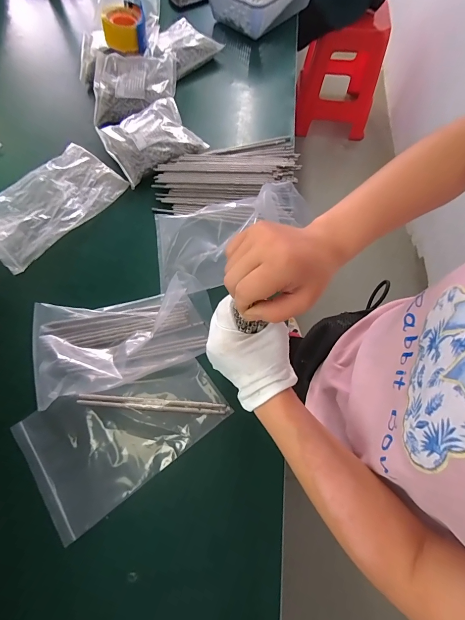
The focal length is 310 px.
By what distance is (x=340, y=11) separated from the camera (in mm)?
1284

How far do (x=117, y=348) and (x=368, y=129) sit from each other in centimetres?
168.1

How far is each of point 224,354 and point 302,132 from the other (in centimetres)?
164.4

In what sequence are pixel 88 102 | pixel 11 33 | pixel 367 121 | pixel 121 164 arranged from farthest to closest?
pixel 367 121 → pixel 11 33 → pixel 88 102 → pixel 121 164

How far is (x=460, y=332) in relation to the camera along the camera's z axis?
0.679 feet

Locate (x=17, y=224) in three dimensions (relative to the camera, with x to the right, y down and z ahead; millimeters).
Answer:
(-425, -167, 615)

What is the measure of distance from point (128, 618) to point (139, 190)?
0.843 metres

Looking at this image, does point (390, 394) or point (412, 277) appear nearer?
point (390, 394)

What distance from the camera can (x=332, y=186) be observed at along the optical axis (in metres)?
1.699

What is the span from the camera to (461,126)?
0.284 metres

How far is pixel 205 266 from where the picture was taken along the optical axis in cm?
56.1

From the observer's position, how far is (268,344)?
296 millimetres

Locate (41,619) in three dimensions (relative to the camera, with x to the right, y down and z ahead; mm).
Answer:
(-320, 519, 516)

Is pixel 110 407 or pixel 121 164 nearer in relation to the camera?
pixel 110 407

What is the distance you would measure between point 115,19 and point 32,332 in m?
0.743

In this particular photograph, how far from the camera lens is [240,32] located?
2.721ft

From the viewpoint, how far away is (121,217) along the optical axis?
0.634 metres

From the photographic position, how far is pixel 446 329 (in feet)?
0.726

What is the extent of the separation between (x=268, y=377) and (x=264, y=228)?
0.460 ft

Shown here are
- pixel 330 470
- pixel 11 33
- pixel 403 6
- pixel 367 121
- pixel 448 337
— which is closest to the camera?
pixel 448 337

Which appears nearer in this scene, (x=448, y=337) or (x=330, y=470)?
(x=448, y=337)

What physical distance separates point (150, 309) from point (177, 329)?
0.197ft

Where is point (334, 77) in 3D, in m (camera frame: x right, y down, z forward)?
(0.518, -1.181, 1.587)
